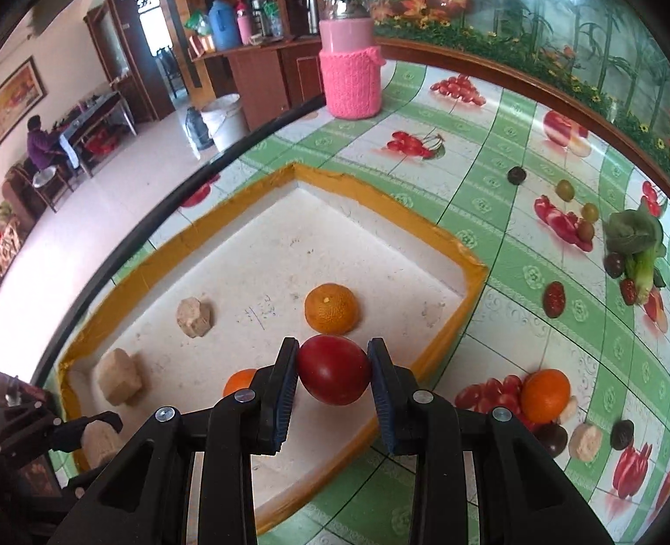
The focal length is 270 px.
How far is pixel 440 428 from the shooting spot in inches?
2.41

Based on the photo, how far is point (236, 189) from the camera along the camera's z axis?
261mm

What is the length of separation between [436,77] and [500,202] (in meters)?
0.28

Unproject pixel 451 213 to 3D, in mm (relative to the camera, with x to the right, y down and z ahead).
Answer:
(103, -52, 218)

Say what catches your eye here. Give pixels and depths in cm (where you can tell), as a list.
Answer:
- red fruit [335,369]: 10.0 cm
- tray [459,299]
- tablecloth [507,290]: 17.5 cm
- jar [351,63]: 24.7 cm

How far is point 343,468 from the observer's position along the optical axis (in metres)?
0.09

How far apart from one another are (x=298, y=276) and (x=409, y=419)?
0.14m

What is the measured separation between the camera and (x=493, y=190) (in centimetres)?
23.4

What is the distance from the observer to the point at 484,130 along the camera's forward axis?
0.30 metres

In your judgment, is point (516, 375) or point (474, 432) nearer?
point (474, 432)

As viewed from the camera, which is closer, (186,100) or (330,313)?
(330,313)

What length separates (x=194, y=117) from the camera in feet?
4.96

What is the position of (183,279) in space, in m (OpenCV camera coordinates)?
(-0.128, 0.006, 0.201)

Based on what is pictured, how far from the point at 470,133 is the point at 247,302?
0.34 metres

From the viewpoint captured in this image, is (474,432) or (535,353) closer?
(474,432)

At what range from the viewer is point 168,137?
211.9 centimetres

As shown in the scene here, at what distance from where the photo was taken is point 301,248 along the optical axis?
208 mm

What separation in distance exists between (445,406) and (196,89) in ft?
7.70
